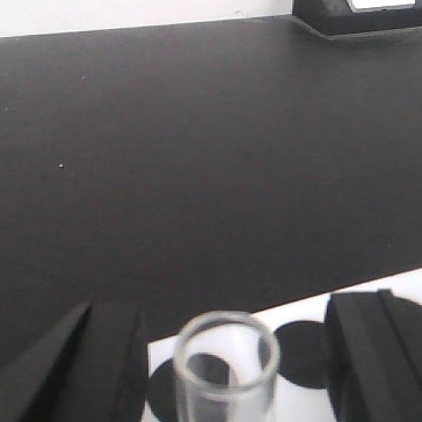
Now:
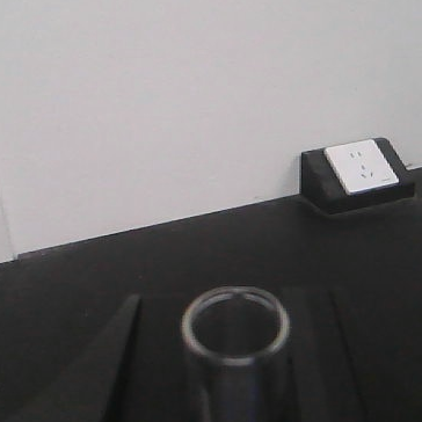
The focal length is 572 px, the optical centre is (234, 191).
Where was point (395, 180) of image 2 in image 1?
[412, 0]
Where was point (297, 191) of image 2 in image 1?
[289, 10]
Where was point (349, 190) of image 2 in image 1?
[355, 6]
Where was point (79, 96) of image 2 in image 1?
out of view
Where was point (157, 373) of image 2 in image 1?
on the gripper
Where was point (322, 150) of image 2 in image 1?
out of view
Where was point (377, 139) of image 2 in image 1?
out of view
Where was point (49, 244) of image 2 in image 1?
out of view
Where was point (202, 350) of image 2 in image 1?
on the gripper
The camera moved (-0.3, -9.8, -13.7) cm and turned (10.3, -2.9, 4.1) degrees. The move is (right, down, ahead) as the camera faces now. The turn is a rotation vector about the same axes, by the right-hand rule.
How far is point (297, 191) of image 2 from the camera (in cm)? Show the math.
Same point in image 1: (289, 10)
Lens distortion: small
Without the rotation = (289, 10) rotated by (-10.3, 2.9, -4.1) degrees = (307, 113)
Disparity in y = 113 - 191 = -78 px
Pixels from centre = 113 - 191 = -78 px
Depth = (focal length × move down - pixels from centre × move ahead) / disparity = (572 × (-9.8) - (-78) × (-13.7)) / (-78) = (-5605.6 - 1068.6) / (-78) = -6674.2 / (-78) = 85.6 cm
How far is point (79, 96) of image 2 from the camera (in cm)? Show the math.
Same point in image 1: out of view, so can't triangulate
Depth by eye ≈ 70.4 cm
